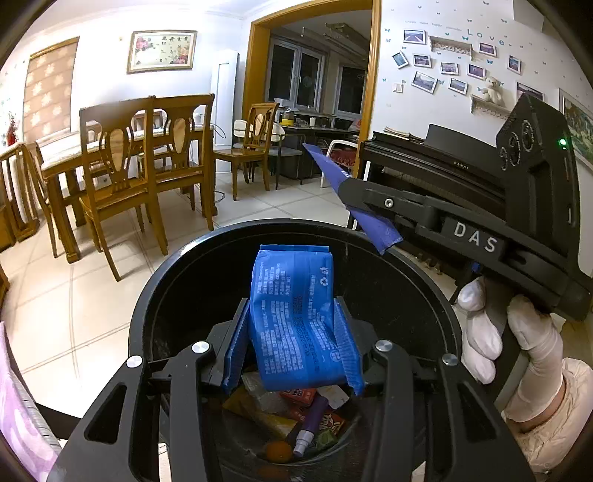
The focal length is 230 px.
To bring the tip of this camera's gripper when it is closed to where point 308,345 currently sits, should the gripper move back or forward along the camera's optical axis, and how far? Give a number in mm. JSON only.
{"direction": "back", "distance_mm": 30}

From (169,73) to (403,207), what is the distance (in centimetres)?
361.8

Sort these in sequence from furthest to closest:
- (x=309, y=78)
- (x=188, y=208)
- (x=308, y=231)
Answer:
(x=309, y=78), (x=188, y=208), (x=308, y=231)

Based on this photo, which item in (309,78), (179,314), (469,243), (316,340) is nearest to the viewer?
(469,243)

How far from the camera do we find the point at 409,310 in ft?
0.712

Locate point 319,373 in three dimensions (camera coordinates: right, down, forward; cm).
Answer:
(1.3, 5.7, 9.3)

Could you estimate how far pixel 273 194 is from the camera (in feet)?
8.238

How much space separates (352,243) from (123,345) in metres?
1.119

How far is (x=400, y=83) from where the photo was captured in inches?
54.21

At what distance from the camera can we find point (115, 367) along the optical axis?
69.2 centimetres

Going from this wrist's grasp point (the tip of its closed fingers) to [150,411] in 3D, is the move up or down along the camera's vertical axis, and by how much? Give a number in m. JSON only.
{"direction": "down", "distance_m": 0.020}

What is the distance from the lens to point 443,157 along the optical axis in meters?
1.075

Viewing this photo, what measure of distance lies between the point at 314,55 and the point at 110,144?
4.466m

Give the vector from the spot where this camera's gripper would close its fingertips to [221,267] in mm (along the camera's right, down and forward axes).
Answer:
(-77, -13, 118)

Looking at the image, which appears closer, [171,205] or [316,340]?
[316,340]

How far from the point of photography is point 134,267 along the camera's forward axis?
1263 millimetres

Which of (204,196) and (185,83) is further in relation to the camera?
(185,83)

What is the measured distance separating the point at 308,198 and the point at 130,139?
1.897 m

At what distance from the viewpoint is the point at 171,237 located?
1604mm

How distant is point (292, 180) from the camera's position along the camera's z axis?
2.981 meters

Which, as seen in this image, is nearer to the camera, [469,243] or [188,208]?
[469,243]

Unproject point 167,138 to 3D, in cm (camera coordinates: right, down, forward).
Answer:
(-78.7, -70.5, 118.2)

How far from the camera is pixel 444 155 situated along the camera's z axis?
106.5 cm

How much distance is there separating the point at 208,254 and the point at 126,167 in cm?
120.7

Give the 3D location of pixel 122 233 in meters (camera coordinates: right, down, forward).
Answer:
(-1.447, -0.134, 1.572)

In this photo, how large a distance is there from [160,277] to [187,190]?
2.428 m

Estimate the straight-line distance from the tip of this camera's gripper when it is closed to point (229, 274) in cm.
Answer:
14.5
